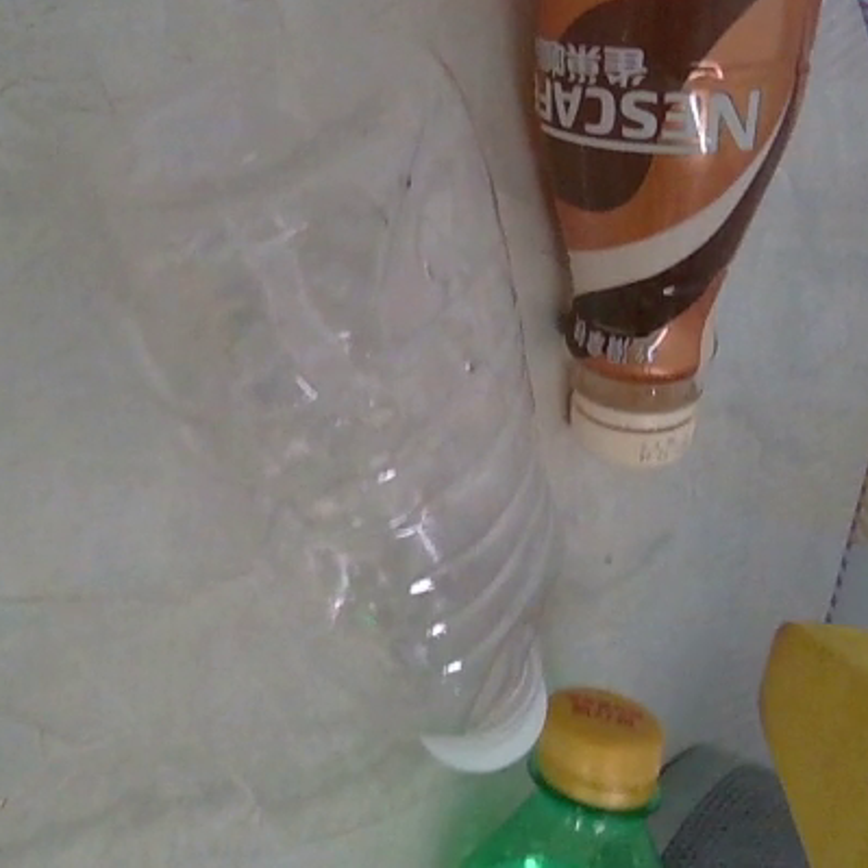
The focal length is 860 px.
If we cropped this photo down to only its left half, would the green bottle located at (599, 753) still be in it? no
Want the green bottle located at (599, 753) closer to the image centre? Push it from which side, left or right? right
